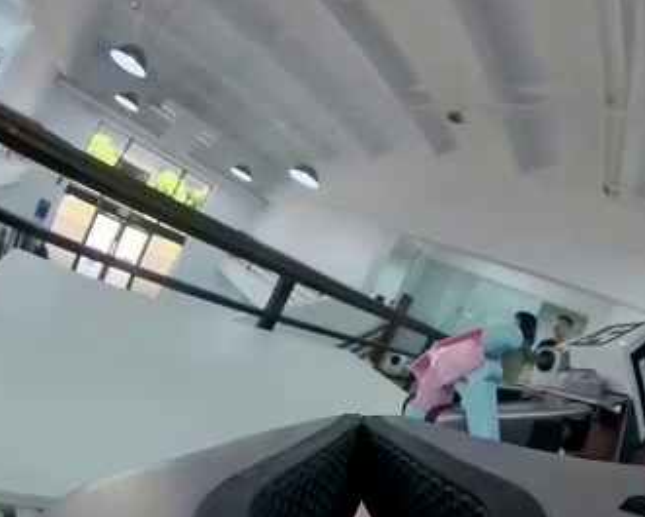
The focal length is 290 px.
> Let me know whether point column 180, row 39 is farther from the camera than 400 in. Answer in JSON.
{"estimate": false}
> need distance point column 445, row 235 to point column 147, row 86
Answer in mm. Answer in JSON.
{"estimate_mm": 6797}
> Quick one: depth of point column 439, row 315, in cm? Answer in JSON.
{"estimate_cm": 569.5}
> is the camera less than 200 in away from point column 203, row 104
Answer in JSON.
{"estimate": false}
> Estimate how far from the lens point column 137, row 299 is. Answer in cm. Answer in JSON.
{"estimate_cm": 77.4}
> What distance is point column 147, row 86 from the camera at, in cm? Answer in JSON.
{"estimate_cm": 555.6}
